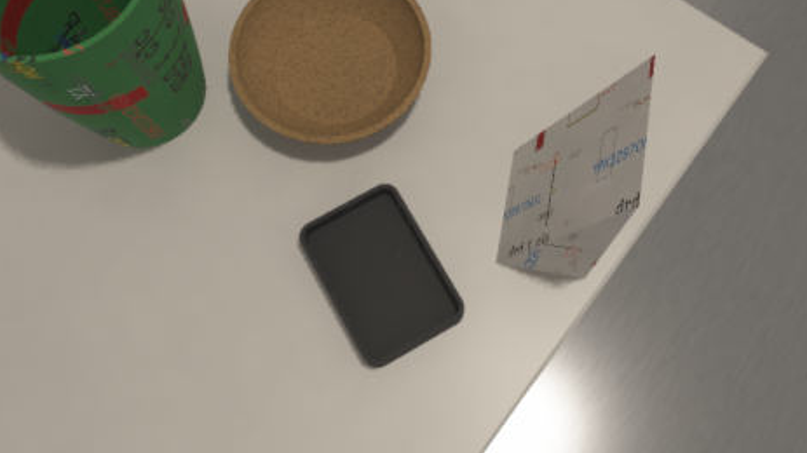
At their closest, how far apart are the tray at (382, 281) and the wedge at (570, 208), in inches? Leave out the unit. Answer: 0.9
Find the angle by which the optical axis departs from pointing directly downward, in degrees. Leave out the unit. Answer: 16
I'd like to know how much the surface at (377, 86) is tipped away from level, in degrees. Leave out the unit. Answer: 0
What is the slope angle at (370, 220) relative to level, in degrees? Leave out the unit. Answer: 0
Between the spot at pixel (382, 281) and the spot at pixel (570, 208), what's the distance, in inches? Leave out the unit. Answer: 3.8
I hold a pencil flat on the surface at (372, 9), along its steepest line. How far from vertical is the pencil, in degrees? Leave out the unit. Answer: 46
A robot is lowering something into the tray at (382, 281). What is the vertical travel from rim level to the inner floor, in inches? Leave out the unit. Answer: 0.3
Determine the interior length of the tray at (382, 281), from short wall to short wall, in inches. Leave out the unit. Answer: 2.6
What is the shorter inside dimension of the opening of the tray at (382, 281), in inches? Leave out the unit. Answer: 1.7
